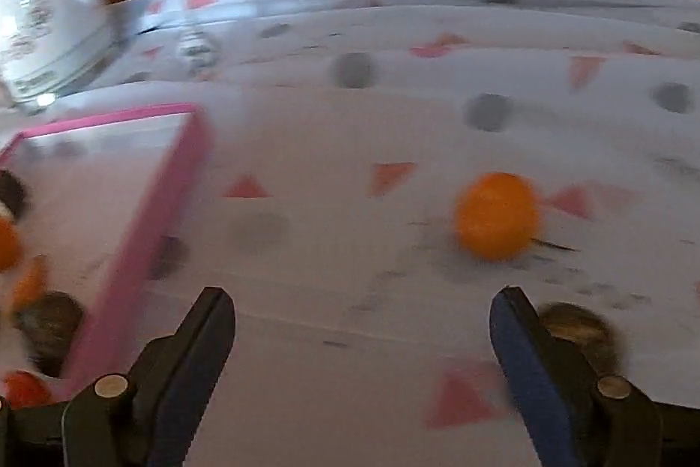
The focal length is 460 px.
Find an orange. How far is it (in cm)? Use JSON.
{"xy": [498, 215], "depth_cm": 18.9}
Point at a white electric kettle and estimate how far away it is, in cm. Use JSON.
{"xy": [43, 29], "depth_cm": 35.7}
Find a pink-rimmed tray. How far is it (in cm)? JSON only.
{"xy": [106, 181], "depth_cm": 27.2}
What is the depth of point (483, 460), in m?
0.136
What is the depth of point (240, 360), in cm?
17.7
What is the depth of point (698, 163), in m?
0.223
